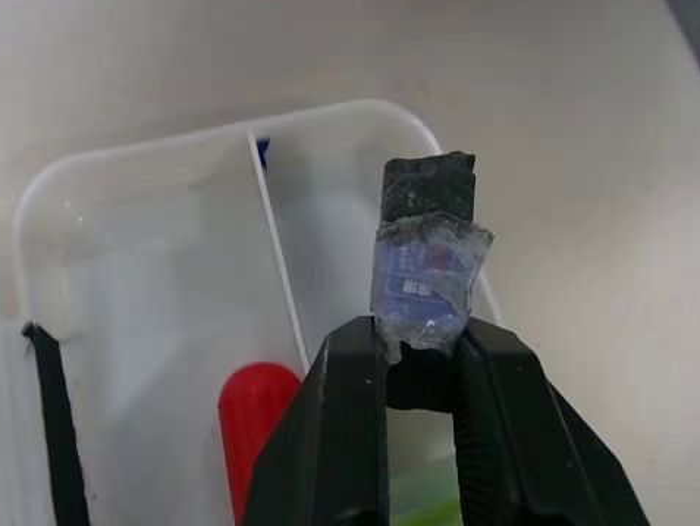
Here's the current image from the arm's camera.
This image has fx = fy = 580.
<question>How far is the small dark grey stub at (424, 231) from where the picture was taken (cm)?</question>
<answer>9.2 cm.</answer>
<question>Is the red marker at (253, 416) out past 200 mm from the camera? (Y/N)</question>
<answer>N.</answer>
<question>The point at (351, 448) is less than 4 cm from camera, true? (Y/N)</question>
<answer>N.</answer>
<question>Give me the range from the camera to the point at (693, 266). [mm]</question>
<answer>125 mm.</answer>
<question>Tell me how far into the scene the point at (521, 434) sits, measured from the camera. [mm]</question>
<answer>64 mm.</answer>
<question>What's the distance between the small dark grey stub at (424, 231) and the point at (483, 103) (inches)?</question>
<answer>2.2 in.</answer>
